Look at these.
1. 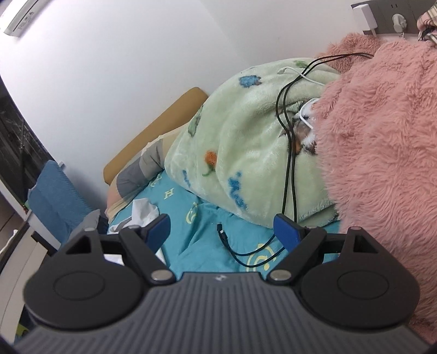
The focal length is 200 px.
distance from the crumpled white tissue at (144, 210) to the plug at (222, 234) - 306mm
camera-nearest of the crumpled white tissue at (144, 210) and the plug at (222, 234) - The plug
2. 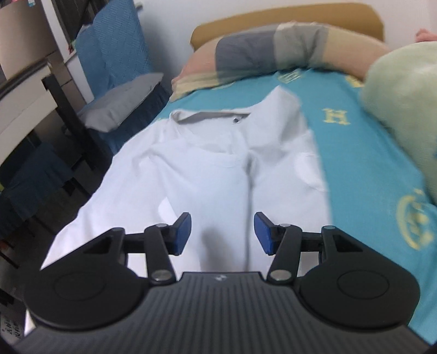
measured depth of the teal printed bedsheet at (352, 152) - 180mm
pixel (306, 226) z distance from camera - 148mm
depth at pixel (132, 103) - 675mm
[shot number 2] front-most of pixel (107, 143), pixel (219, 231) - Pixel (219, 231)
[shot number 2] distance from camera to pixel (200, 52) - 477mm
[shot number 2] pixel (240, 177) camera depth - 199mm
